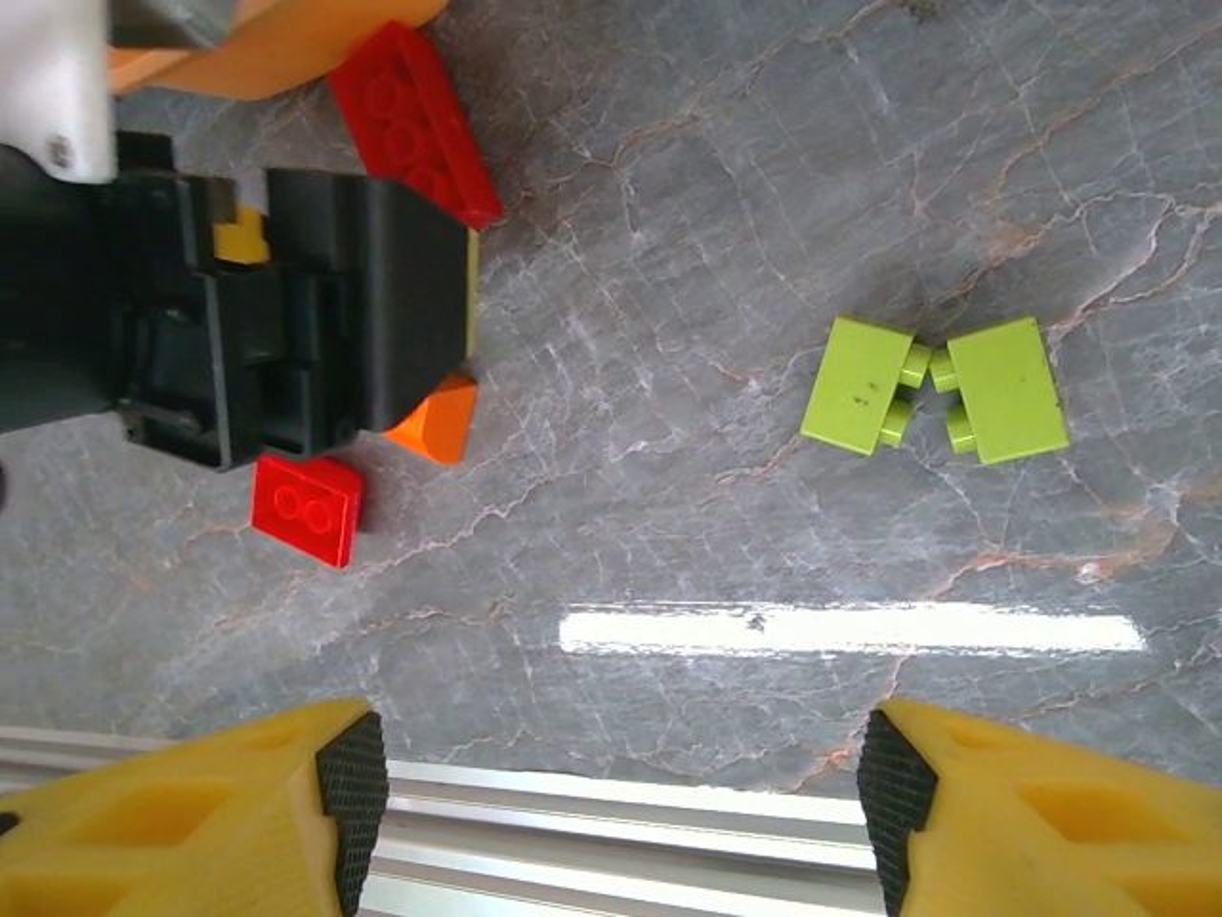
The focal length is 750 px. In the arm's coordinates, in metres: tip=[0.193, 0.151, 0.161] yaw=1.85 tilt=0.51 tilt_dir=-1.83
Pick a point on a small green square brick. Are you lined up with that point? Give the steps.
Small green square brick: pixel (854, 409)
Where the gripper would land: (836, 481)
Error right in the picture ≈ 0.008 m
Error up in the picture ≈ 0.026 m
Picture right, in the arm's axes = (cos(yaw), sin(yaw)) = (cos(1.85), sin(1.85)) = (-0.276, 0.961)
Picture up, in the arm's axes = (-sin(yaw), cos(yaw)) = (-0.961, -0.276)
Move = error right * picture right + error up * picture up = 0.008 * (-0.276, 0.961) + 0.026 * (-0.961, -0.276) = (-0.027, 0.001) m
Target = tip + move = (0.193, 0.151) + (-0.027, 0.001) = (0.166, 0.152) m
Distance to move = sqrt((-0.027)^2 + 0.001^2) = 0.027 m
Lined up (within 0.02 m)? 0.027 >= 0.02, so no
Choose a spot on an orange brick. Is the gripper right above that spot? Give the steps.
Orange brick: pixel (434, 428)
Where the gripper would land: (836, 481)
Error right in the picture ≈ -0.130 m
Error up in the picture ≈ 0.010 m
Picture right, in the arm's axes = (cos(yaw), sin(yaw)) = (cos(1.85), sin(1.85)) = (-0.276, 0.961)
Picture up, in the arm's axes = (-sin(yaw), cos(yaw)) = (-0.961, -0.276)
Move = error right * picture right + error up * picture up = -0.130 * (-0.276, 0.961) + 0.010 * (-0.961, -0.276) = (0.026, -0.128) m
Target = tip + move = (0.193, 0.151) + (0.026, -0.128) = (0.219, 0.023) m
Distance to move = sqrt(0.026^2 + (-0.128)^2) = 0.131 m
Lined up (within 0.02 m)? 0.131 >= 0.02, so no
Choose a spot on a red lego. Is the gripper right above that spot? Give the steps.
Red lego: pixel (401, 106)
Where the gripper would land: (836, 481)
Error right in the picture ≈ -0.135 m
Error up in the picture ≈ 0.115 m
Picture right, in the arm's axes = (cos(yaw), sin(yaw)) = (cos(1.85), sin(1.85)) = (-0.276, 0.961)
Picture up, in the arm's axes = (-sin(yaw), cos(yaw)) = (-0.961, -0.276)
Move = error right * picture right + error up * picture up = -0.135 * (-0.276, 0.961) + 0.115 * (-0.961, -0.276) = (-0.073, -0.161) m
Target = tip + move = (0.193, 0.151) + (-0.073, -0.161) = (0.120, -0.010) m
Distance to move = sqrt((-0.073)^2 + (-0.161)^2) = 0.177 m
Lined up (within 0.02 m)? 0.177 >= 0.02, so no
